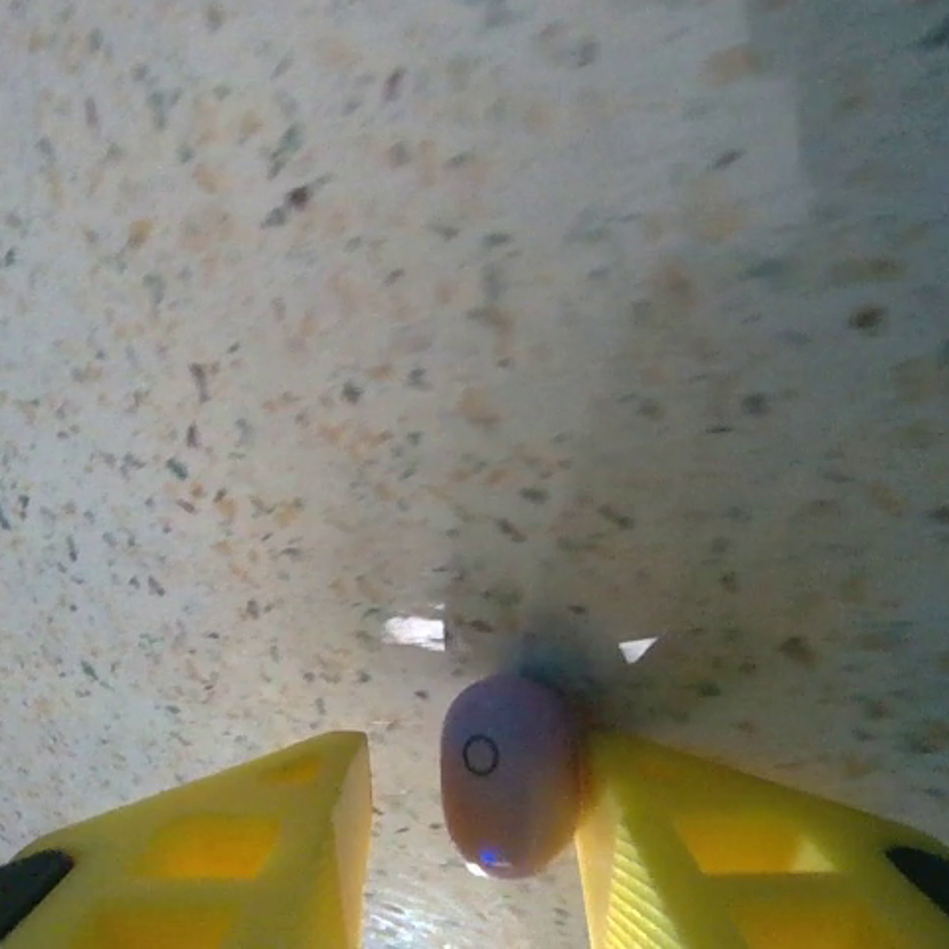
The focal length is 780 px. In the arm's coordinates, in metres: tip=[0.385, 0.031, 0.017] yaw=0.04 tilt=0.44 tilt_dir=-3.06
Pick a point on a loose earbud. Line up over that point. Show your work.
Loose earbud: pixel (507, 774)
Spot straight below the gripper: (471, 769)
Error right in the image ≈ 0.007 m
Error up in the image ≈ 0.010 m
Image right, in the arm's axes = (cos(yaw), sin(yaw)) = (cos(0.04), sin(0.04)) = (0.999, 0.040)
Image up, in the arm's axes = (-sin(yaw), cos(yaw)) = (-0.040, 0.999)
Move = error right × image right + error up × image up = 0.007 × (0.999, 0.040) + 0.010 × (-0.040, 0.999) = (0.007, 0.010) m
Goal = tip + move = (0.385, 0.031) + (0.007, 0.010) = (0.392, 0.041) m
Length of the move = √(0.007² + 0.010²) = 0.012 m
Already lined up (within 0.02 m)? 0.012 < 0.02, so yes
